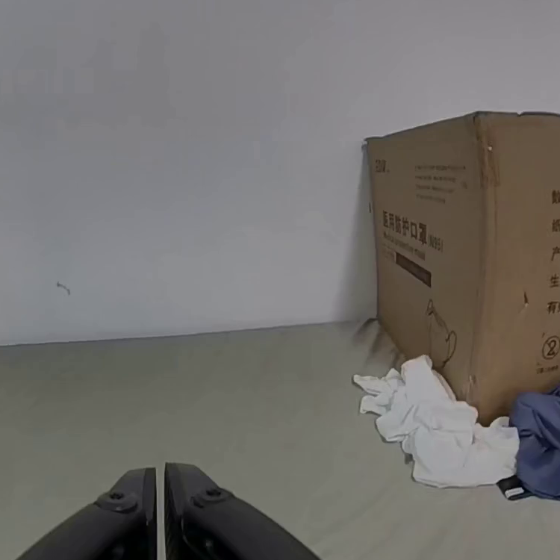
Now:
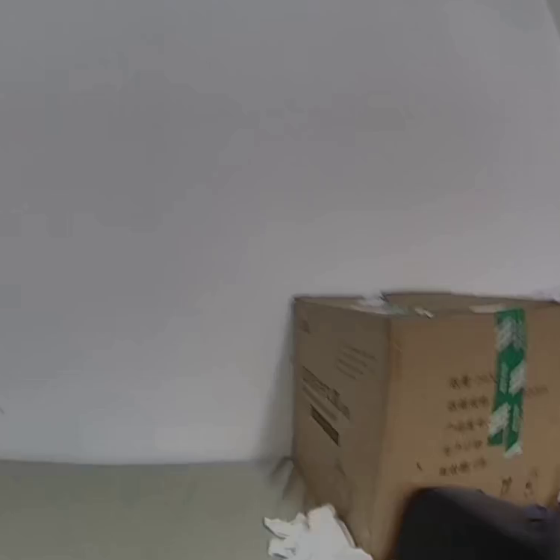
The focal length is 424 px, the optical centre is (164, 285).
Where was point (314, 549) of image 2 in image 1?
[412, 404]
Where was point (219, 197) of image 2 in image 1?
[274, 39]
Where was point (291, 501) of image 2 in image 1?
[380, 359]
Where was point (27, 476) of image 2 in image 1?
[97, 353]
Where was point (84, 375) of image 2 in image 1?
[149, 242]
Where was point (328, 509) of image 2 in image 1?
[424, 360]
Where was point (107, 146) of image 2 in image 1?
[147, 3]
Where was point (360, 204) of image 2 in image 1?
[426, 41]
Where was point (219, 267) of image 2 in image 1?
[283, 112]
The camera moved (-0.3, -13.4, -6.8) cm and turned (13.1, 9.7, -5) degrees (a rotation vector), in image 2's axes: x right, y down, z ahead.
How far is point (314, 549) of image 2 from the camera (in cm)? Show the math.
Same point in image 1: (412, 404)
Lens distortion: too large to triangulate
Depth by eye ≈ 67.3 cm
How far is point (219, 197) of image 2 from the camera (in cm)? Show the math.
Same point in image 1: (274, 39)
Lens distortion: too large to triangulate
Depth by eye ≈ 122.6 cm
